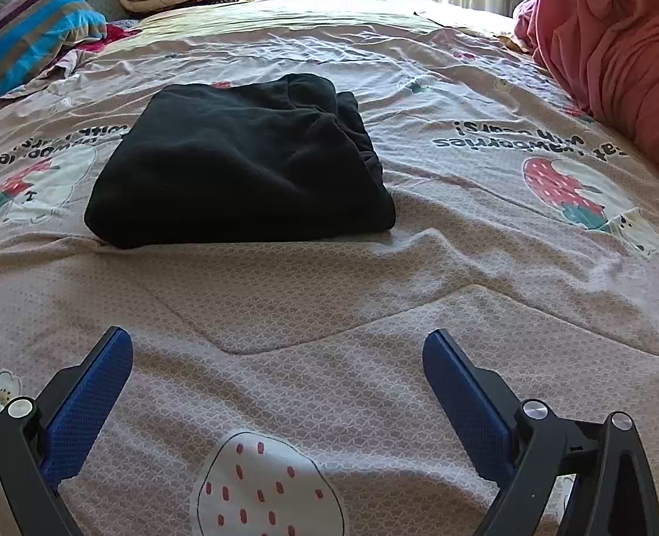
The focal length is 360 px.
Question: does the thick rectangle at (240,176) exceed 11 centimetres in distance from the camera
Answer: yes

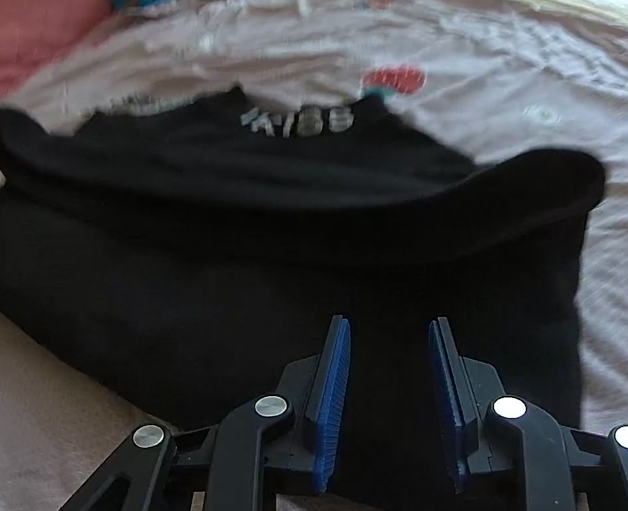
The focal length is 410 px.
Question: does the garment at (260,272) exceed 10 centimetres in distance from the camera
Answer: yes

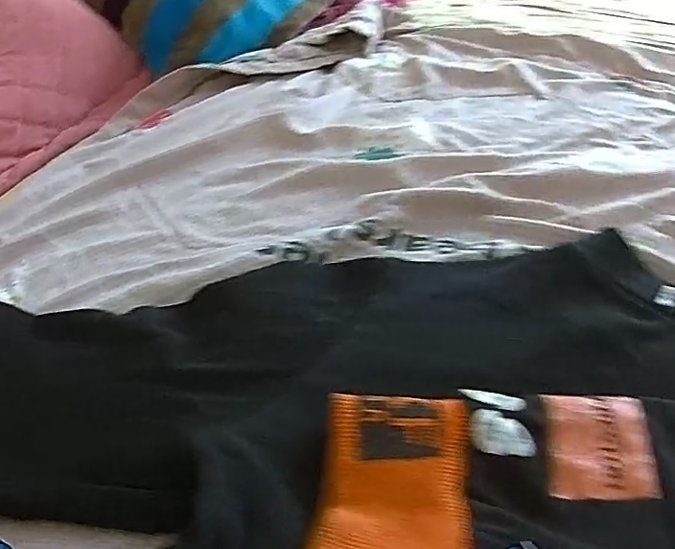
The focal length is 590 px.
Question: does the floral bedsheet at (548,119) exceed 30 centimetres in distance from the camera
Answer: yes

